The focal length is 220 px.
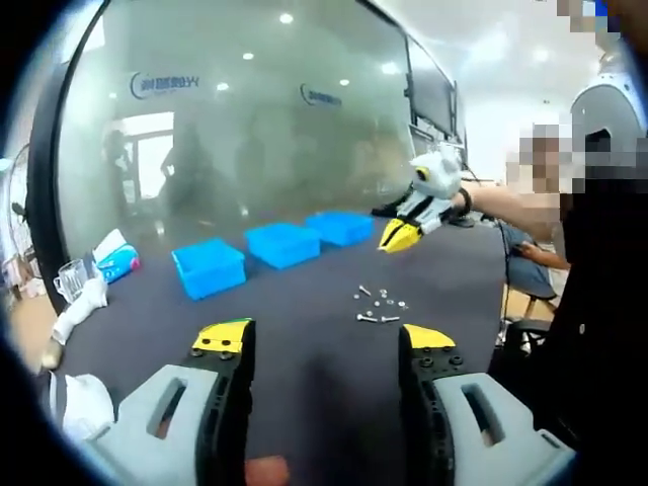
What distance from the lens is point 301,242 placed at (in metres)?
0.434

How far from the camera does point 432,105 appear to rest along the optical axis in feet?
2.480

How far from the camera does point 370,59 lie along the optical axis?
3.068ft

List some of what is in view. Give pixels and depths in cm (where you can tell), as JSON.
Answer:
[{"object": "dark grey tabletop", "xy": [304, 334], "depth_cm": 23.3}, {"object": "clear glass", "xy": [69, 278]}, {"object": "pale blue packet", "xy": [119, 263]}]

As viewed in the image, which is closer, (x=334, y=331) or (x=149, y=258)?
(x=334, y=331)

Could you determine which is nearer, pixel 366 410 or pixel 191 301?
pixel 366 410

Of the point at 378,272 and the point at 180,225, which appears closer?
the point at 378,272

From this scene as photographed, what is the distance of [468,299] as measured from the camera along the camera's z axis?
10.45 inches

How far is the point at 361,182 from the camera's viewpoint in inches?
41.66

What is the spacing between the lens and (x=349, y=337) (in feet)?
0.737

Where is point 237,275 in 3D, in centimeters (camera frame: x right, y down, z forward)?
(-16.3, 7.2, 34.7)

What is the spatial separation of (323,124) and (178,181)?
2.012 feet

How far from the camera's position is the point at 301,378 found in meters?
0.170

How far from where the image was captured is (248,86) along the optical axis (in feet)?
1.862

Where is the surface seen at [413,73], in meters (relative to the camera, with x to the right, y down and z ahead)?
(0.315, -0.614, 0.601)

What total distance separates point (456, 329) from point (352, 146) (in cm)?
93.2

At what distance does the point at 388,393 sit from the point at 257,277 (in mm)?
306

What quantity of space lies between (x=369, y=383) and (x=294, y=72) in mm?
947
